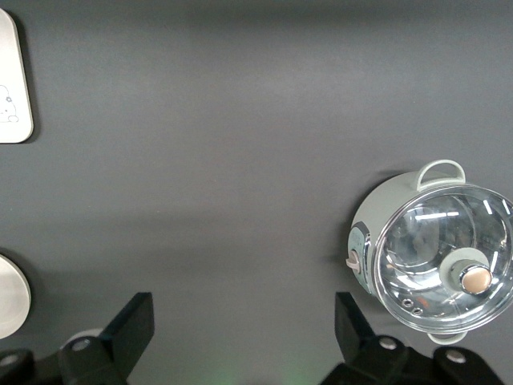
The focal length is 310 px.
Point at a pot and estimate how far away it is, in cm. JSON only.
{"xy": [430, 245], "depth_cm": 56.1}
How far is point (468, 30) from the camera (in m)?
0.518
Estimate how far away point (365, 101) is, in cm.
54.3
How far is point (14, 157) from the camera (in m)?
0.564
